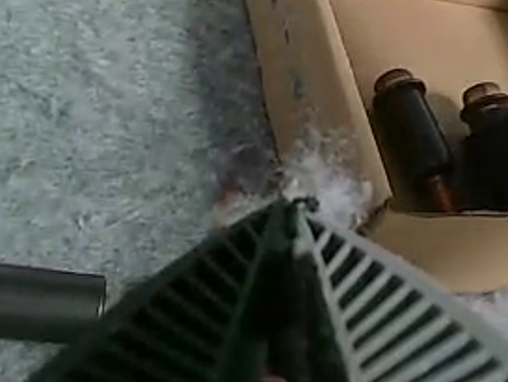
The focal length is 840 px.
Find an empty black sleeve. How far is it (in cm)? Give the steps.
Position in the image: (28, 297)
Edge pixels: (25, 340), (33, 268)
Size in the image = √((33 - 25)² + (340 - 268)²) = 72 px
Actual size ≈ 1.7 cm
Depth = focal length · actual size / size in the image = 840 · 1.7 / 72 = 19.8 cm
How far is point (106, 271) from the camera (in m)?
0.236
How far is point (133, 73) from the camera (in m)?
0.289
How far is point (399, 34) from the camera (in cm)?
36.1
